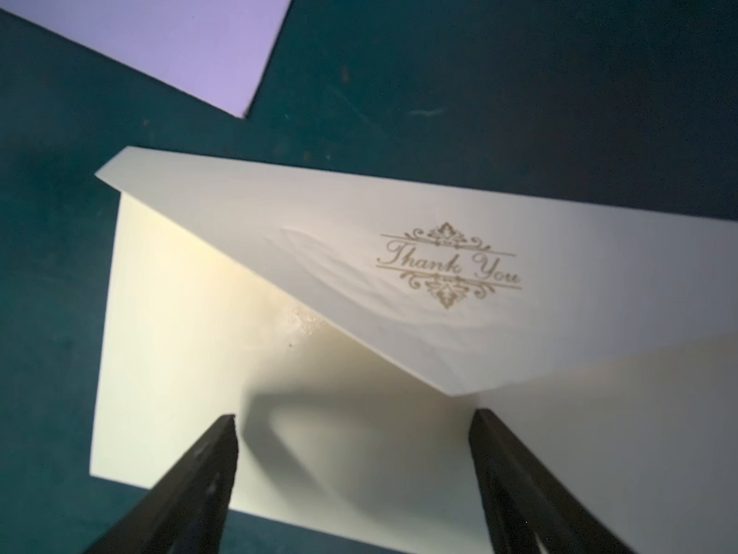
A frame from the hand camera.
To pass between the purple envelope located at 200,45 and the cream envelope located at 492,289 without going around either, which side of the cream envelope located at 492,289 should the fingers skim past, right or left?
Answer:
left
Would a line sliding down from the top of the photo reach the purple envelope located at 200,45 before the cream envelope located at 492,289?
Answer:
yes
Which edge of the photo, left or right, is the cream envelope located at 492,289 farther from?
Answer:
left
